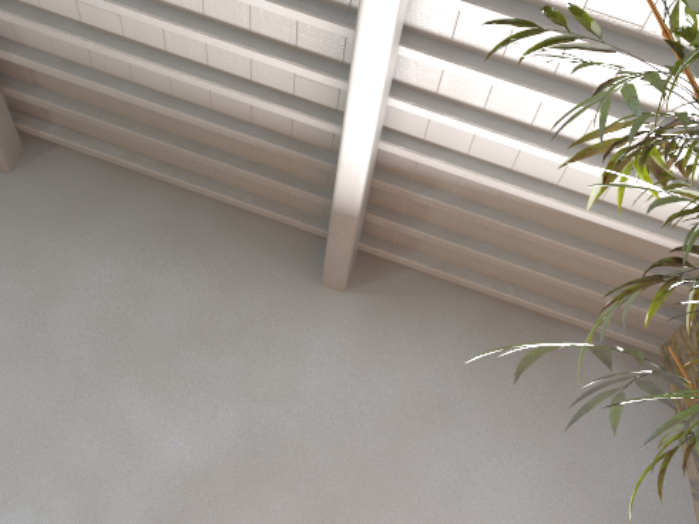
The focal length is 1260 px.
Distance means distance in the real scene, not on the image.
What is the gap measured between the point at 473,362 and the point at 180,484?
5.52 ft

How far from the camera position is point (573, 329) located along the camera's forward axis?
697 cm

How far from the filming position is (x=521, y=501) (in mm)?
6636

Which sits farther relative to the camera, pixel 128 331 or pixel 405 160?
pixel 128 331

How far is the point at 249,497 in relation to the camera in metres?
6.55

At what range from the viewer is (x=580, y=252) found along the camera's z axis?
5.92 m

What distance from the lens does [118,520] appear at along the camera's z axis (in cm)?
647

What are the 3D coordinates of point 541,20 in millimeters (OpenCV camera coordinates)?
(667, -837, 4347)

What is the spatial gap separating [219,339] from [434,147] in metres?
1.89

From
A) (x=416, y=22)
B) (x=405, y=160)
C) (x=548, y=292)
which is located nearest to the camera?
(x=416, y=22)

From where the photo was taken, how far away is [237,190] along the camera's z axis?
6.83 m

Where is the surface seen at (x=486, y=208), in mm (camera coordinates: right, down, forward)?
(643, -253, 5952)

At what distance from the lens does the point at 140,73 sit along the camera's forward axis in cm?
593

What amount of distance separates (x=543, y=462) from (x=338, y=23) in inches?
116

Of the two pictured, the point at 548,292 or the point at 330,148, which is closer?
the point at 330,148

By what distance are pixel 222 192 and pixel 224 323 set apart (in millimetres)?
709

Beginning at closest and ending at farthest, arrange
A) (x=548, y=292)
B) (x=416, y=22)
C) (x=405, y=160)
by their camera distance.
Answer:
(x=416, y=22) → (x=405, y=160) → (x=548, y=292)

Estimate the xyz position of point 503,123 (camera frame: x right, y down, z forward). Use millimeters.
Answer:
(630, -570, 5161)

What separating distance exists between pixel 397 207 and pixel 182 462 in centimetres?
173

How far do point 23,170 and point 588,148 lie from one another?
497 cm

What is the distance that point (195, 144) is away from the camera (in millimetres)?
6436

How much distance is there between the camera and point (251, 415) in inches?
264
